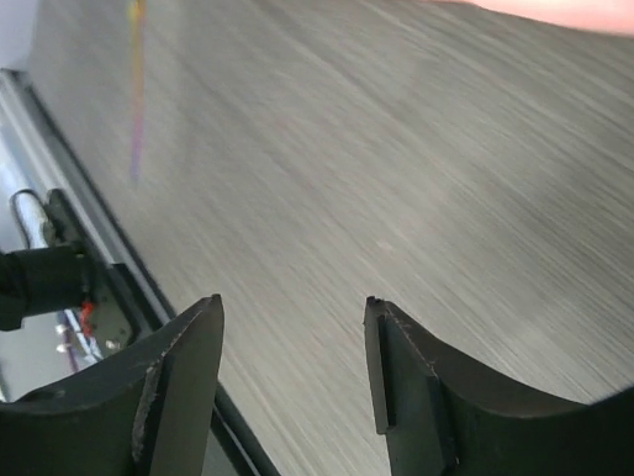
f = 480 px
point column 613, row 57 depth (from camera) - 17.6 centimetres
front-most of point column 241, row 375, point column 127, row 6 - point column 241, row 375
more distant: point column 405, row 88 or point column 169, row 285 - point column 169, row 285
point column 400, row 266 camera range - 24.1 centimetres
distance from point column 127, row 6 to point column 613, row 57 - 35.1 centimetres
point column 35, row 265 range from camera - 41.8 centimetres
